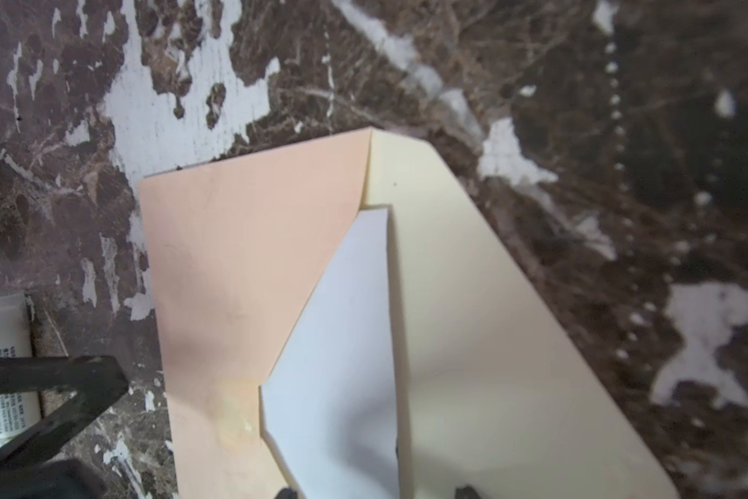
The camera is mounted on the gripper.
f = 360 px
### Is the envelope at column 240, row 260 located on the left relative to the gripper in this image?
yes

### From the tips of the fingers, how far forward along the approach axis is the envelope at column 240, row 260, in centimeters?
5.3

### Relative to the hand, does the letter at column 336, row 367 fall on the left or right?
left

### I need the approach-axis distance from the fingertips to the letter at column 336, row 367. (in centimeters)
2.4

